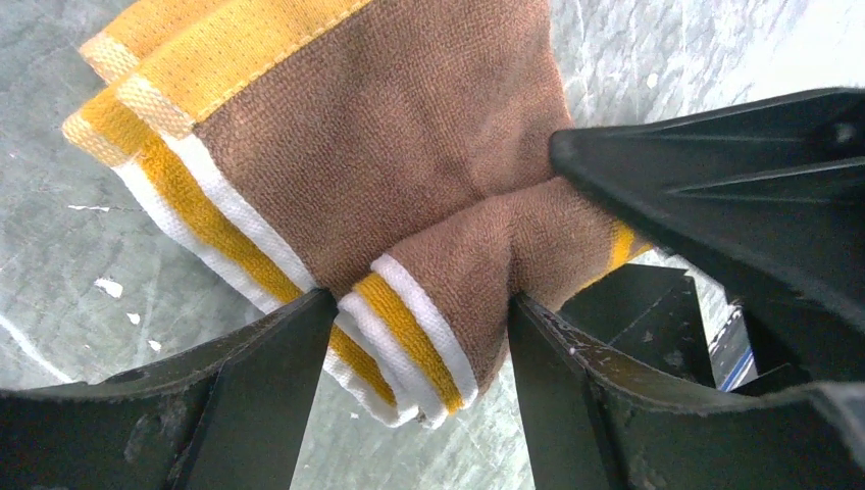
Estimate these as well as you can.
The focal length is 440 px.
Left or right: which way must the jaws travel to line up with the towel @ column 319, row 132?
Left.
